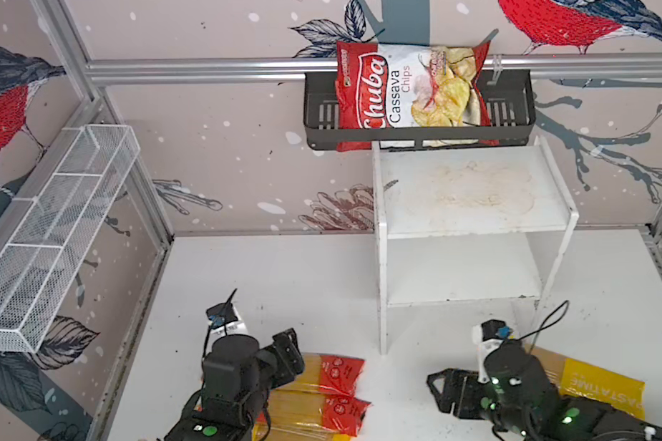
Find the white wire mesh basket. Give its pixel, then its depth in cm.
(56, 226), 81.7 cm
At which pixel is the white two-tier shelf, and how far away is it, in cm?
(485, 227), 78.2 cm
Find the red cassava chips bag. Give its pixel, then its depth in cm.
(378, 84), 88.1 cm
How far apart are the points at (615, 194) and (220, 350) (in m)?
0.97
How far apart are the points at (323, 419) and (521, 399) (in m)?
0.40
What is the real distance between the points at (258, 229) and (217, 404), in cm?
69.5
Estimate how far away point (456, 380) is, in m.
0.76
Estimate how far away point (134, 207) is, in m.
1.17
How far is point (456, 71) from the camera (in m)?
0.87
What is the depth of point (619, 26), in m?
0.92
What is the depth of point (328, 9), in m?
0.91
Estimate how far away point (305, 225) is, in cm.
126.6
